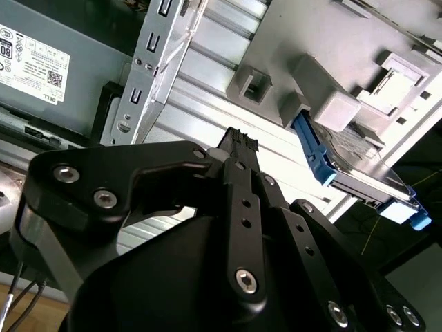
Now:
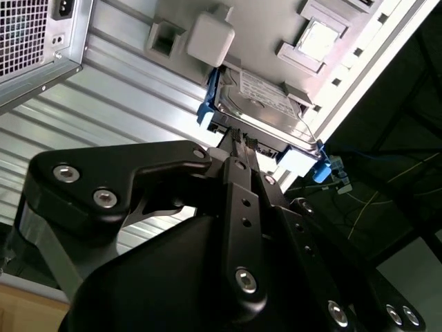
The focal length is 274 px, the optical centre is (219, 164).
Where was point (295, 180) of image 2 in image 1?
hidden
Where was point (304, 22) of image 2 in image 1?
[381, 71]
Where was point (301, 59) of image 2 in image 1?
[375, 104]
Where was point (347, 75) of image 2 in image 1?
[413, 116]
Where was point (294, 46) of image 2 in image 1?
[370, 92]
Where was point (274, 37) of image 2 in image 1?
[351, 83]
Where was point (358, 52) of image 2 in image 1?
[427, 95]
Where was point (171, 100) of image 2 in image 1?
hidden
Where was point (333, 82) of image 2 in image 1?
[399, 122]
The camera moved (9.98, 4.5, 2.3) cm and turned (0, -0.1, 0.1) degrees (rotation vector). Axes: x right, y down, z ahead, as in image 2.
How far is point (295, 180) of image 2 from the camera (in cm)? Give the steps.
Same point in image 1: hidden, so can't triangulate
Estimated depth ≈ 142.2 cm
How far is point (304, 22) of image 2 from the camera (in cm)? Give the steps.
Same point in image 1: (381, 71)
Lens distortion: small
With the camera's turn undone = (381, 71) rotated by (0, 0.1, -0.1) degrees = (381, 71)
Parallax in x = 381 - 304 = 77 px
Pixels from centre = 381 - 219 = 162 px
Depth = (focal length · move right - pixels from centre · move ahead) / parallax = (274 · 9.98 - 162 · 2.3) / 77 = (2734.52 - 372.6) / 77 = 2361.92 / 77 = 30.7 cm
